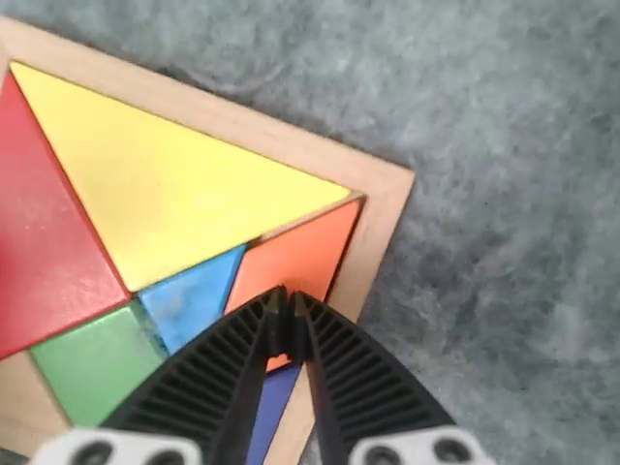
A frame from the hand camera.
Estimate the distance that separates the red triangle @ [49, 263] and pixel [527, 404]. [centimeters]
They're about 14.7 cm apart.
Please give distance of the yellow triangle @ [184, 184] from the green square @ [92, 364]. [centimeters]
I get 6.0 cm.
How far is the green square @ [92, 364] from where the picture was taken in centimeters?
About 12.8 cm from the camera.
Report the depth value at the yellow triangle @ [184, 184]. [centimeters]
Depth: 11.9 cm.
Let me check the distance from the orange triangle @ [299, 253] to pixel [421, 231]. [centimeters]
Just about 3.7 cm.
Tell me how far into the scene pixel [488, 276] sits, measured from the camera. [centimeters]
Depth: 13.0 cm.
